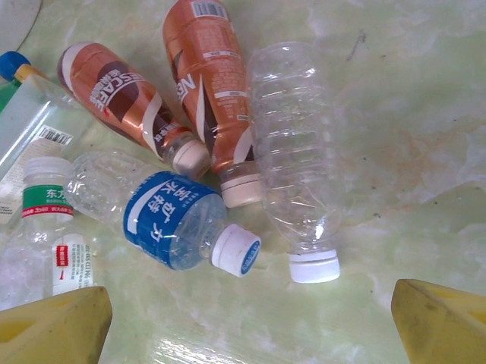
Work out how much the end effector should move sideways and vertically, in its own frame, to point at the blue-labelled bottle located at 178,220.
4.4 cm to the left / 2.8 cm down

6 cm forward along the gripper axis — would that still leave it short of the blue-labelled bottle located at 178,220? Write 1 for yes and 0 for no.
1

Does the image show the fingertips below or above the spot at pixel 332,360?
above

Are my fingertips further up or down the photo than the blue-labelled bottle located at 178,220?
down

